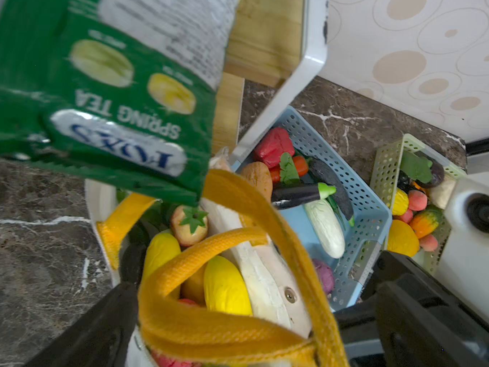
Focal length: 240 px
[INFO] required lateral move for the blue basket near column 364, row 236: right
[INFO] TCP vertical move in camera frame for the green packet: up
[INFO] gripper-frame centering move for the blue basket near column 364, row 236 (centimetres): right 22.3; down 25.0
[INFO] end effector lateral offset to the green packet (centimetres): left 5.8
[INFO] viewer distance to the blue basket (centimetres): 47.7
